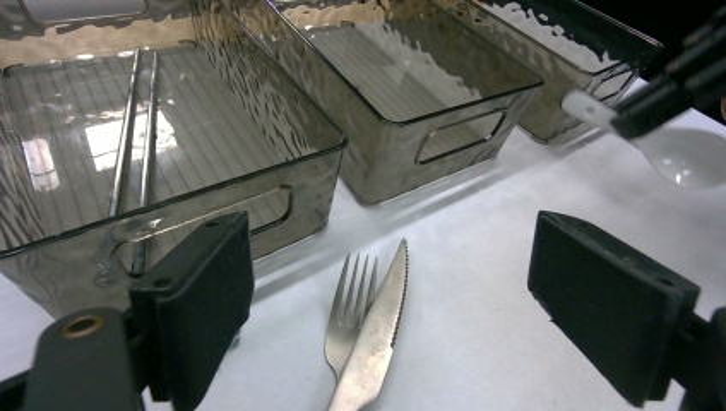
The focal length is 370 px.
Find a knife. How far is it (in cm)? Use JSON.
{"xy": [367, 367], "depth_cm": 18.6}
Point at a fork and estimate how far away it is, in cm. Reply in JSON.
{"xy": [351, 302], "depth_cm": 21.6}
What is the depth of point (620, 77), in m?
0.36
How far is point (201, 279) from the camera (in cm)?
7.0
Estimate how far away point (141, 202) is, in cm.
23.3
